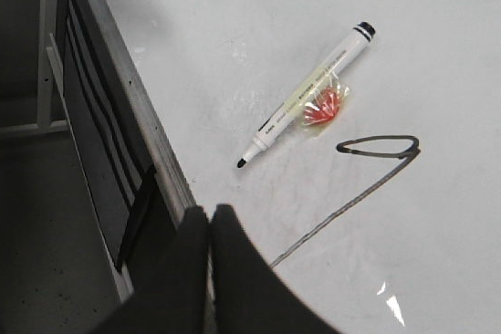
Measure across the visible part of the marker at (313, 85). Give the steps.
Physical span ≈ 14.2 cm
Endpoints: (237, 165), (371, 26)
Span in the image = √((371 − 237)² + (165 − 26)²) = 193 px
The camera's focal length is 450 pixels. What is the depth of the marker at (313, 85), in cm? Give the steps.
Depth = focal length × physical span / span in the image = 450 × 14.2 / 193 = 33.1 cm
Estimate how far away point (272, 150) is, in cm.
33.8
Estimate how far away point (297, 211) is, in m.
0.314
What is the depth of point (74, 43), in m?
0.775
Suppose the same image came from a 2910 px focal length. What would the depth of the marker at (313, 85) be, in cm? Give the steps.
Depth = focal length × physical span / span in the image = 2910 × 14.2 / 193 = 214.1 cm
